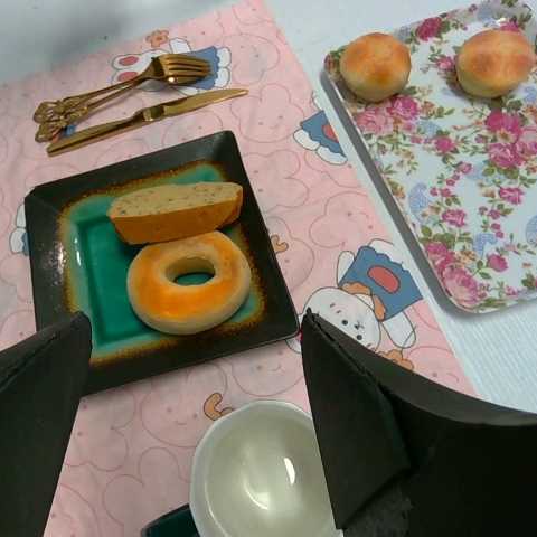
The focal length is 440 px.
Lit by the same flash from equal distance, which of the plate at (x=81, y=260) or the round bun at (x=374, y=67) would block more of the light? Format: JSON
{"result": "the plate"}
To move the round bun closer to the middle of the picture, which way would it have to go, left or right? Format: JSON
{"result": "left"}
Is it false that the floral tray at (x=476, y=170) sits right of the photo's centre? Format: JSON
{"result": "no"}
If a label said the plate at (x=81, y=260) is shorter than the round bun, would the label be inaccurate? Format: JSON
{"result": "yes"}
